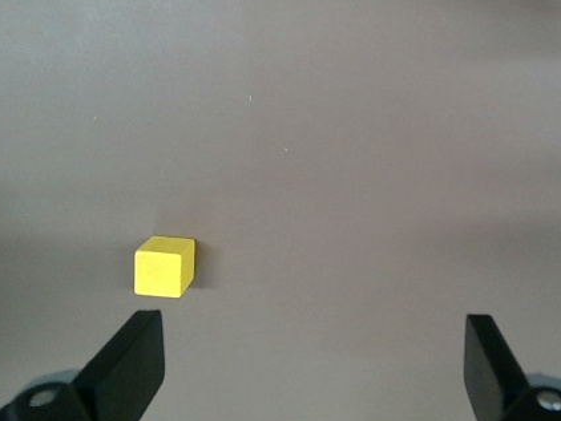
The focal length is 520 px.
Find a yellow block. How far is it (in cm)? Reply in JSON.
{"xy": [165, 258], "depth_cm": 53.4}
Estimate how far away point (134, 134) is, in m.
0.565
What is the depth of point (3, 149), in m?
0.568
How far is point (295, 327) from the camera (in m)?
0.599
